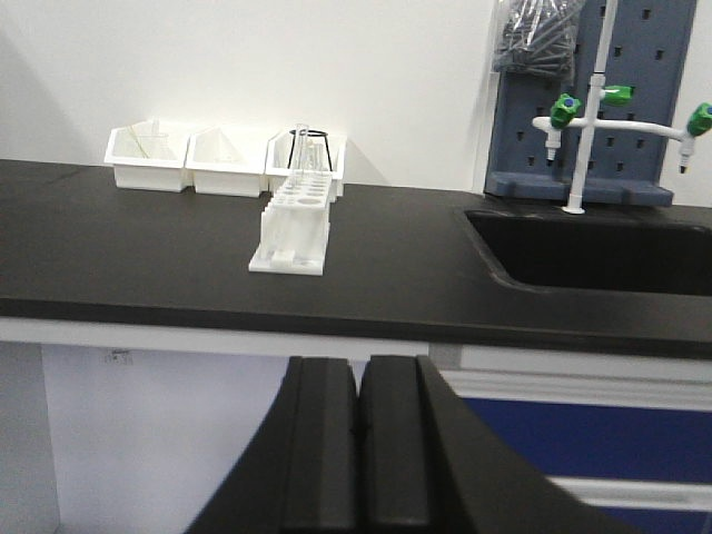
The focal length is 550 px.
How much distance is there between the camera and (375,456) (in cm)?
9.0

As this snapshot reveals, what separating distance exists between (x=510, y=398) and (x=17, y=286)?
0.591m

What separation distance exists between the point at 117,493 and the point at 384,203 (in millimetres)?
798

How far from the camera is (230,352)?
636 mm

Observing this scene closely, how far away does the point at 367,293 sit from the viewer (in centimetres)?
69.2

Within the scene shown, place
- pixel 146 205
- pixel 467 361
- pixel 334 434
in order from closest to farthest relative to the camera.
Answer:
pixel 334 434 → pixel 467 361 → pixel 146 205

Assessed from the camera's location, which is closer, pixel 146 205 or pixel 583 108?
pixel 146 205

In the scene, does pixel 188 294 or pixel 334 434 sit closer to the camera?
pixel 334 434

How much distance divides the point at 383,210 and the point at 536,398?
0.521 m

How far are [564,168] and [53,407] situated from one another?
1188 mm

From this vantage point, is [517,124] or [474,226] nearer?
[474,226]

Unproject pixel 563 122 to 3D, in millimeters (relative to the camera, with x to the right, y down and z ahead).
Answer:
(357, -217, 955)

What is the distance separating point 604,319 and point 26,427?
0.988 m

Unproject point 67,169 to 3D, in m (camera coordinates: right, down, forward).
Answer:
(-0.650, -0.180, 1.258)

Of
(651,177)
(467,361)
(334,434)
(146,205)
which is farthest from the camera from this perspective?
(651,177)

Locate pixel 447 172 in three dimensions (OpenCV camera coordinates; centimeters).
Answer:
(22.1, -18.3, 132.3)

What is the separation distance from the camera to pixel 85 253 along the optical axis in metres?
0.758

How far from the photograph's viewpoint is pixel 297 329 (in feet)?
2.041

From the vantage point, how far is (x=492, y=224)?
112.6 centimetres

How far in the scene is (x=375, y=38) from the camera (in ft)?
4.040

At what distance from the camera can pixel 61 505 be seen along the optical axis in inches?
44.73

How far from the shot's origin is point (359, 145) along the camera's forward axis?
1.304 m

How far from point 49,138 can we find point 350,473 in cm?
144.3
